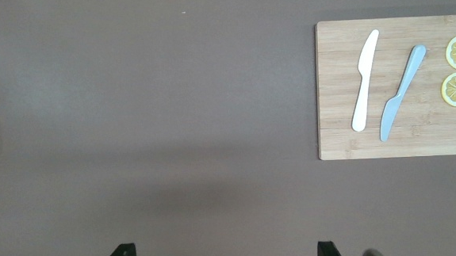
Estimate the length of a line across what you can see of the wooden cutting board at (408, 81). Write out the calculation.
Physical size: about 23.6 cm
Edge pixels: (406, 17), (411, 155)
Size in pixels = sqrt((411 - 406)^2 + (155 - 17)^2) = 138 px
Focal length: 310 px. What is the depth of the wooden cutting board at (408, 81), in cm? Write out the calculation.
Distance from the camera = focal length * physical size / size in pixels = 310 * 23.6 / 138 = 53.0 cm
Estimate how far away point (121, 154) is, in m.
0.56
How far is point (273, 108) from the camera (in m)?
0.54
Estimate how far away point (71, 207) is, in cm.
56.7
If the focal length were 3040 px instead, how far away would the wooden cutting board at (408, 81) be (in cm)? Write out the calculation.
Distance from the camera = focal length * physical size / size in pixels = 3040 * 23.6 / 138 = 519.9 cm
